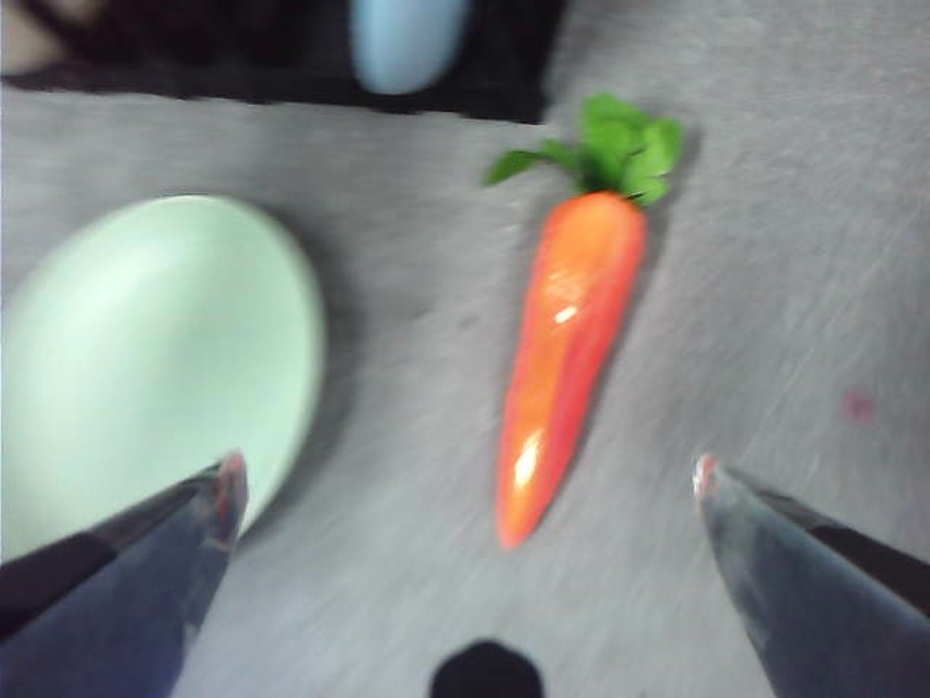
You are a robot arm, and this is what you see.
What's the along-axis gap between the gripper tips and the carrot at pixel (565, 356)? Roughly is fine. 12 cm
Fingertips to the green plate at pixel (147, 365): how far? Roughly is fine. 27 cm
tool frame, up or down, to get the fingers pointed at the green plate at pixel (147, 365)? down
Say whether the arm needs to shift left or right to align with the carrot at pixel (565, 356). right
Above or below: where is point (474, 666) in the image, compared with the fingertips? below
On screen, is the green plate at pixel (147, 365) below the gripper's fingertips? no
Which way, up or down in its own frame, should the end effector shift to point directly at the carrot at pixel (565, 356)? down
